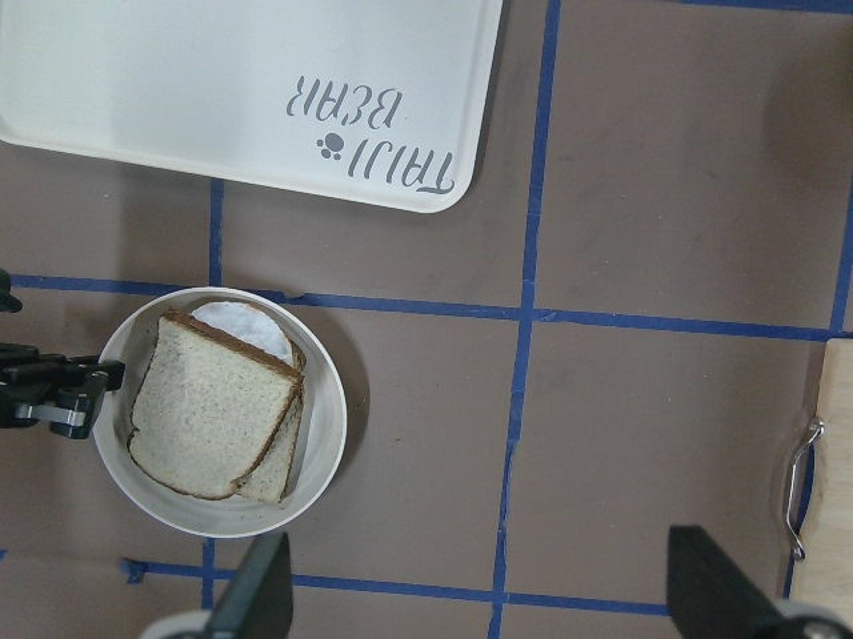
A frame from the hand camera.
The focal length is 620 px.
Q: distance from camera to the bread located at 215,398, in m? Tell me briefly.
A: 0.458m from the camera.
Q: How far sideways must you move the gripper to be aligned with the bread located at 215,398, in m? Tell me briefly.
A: Roughly 0.171m to the left for the bread located at 215,398.
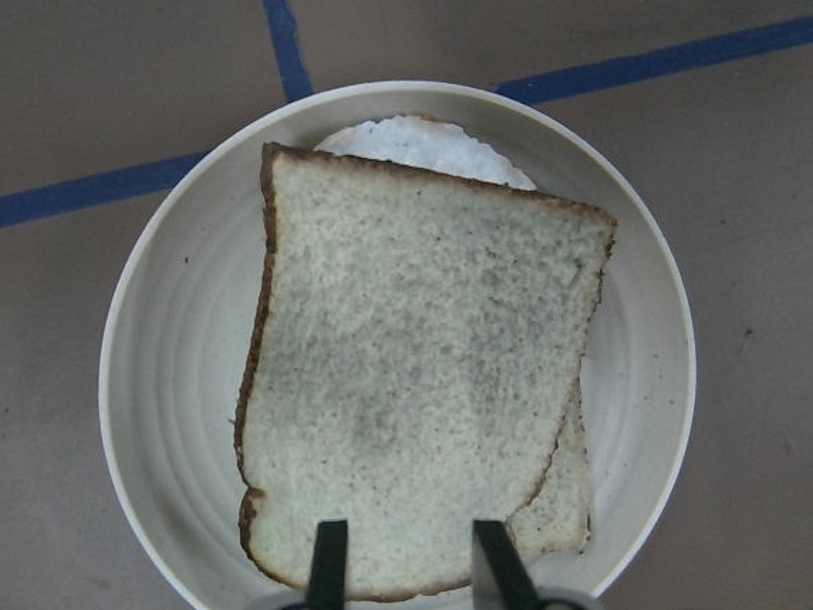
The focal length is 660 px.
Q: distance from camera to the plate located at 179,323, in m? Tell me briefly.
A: 0.219m from the camera.
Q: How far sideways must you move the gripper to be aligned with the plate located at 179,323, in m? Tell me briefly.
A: Roughly 0.072m to the left for the plate located at 179,323.
